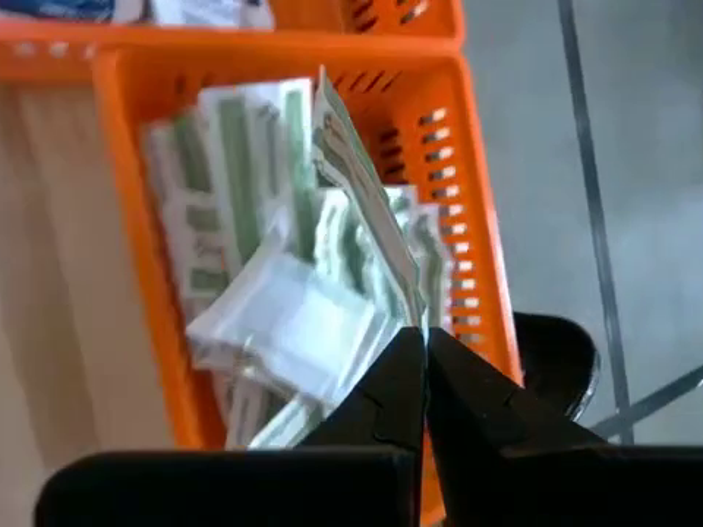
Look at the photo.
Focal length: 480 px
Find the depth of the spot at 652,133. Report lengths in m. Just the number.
1.709
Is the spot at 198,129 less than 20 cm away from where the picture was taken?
yes
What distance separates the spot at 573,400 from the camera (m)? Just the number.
0.194
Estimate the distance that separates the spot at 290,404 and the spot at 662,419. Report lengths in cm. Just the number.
202.1
